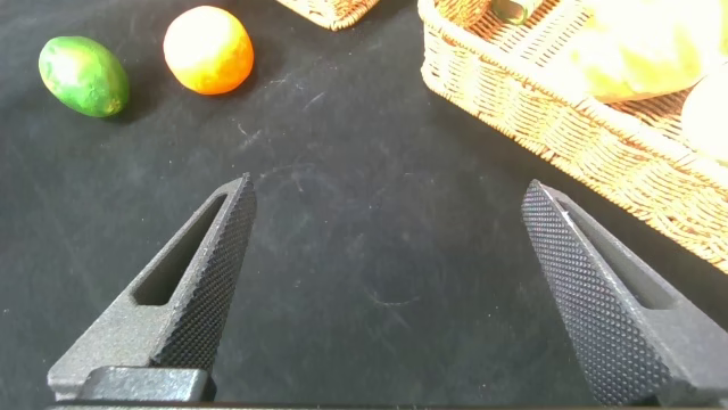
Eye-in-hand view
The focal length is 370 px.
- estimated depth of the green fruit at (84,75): 12.5 in
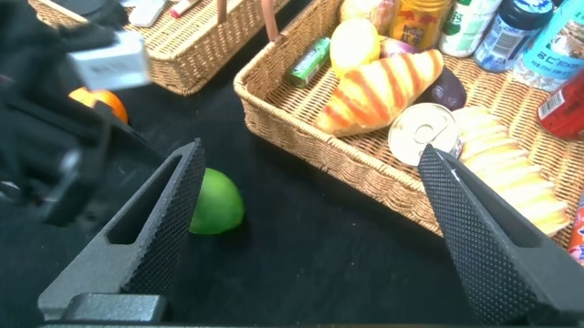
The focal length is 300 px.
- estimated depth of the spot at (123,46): 7.2 in
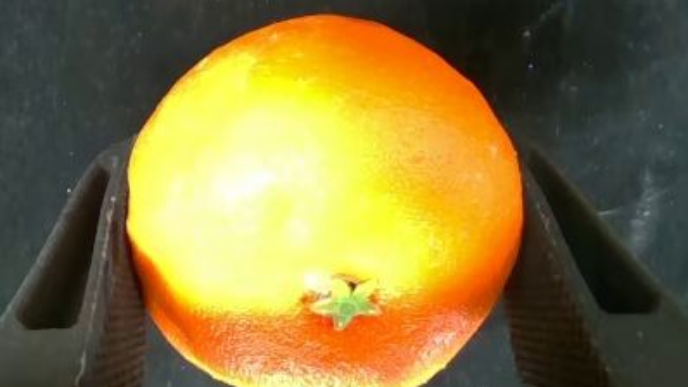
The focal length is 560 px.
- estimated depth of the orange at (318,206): 3.0 in
